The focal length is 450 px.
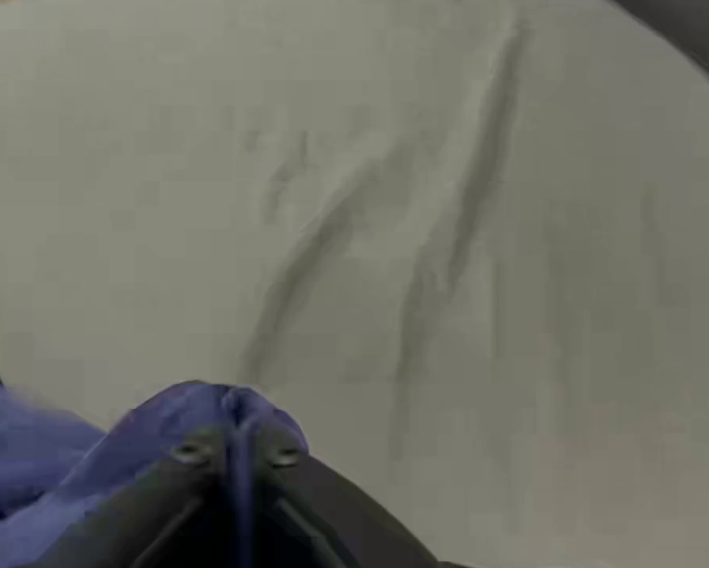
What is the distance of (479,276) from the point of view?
10.99 inches

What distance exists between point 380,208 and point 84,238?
21.3cm

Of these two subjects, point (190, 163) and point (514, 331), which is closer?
point (514, 331)

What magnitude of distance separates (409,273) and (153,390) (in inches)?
6.42

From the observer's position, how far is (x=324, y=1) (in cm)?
56.6

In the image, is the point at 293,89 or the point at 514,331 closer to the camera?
the point at 514,331

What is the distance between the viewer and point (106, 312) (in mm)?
245

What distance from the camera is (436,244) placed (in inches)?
11.51

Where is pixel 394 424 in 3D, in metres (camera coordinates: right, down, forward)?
(0.022, 0.070, 0.223)

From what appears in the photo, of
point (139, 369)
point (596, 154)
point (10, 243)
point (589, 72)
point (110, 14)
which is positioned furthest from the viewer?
point (110, 14)

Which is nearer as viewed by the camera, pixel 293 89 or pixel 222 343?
pixel 222 343

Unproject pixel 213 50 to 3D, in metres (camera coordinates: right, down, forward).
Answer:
(-0.156, -0.275, 0.460)

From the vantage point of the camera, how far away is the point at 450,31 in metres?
0.507

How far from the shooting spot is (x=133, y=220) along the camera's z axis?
29.1 cm

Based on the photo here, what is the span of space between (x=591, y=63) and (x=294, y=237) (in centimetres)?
46.4

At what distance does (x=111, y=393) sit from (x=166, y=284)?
0.078 metres

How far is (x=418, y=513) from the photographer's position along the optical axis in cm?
19.7

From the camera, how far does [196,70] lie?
428mm

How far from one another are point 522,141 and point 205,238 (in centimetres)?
27.6

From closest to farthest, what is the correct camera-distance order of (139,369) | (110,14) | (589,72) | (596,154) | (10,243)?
1. (139,369)
2. (10,243)
3. (596,154)
4. (589,72)
5. (110,14)

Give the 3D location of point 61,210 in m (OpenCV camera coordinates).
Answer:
(-0.226, -0.055, 0.294)

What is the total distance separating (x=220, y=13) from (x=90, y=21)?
0.794ft

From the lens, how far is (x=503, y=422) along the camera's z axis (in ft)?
0.738
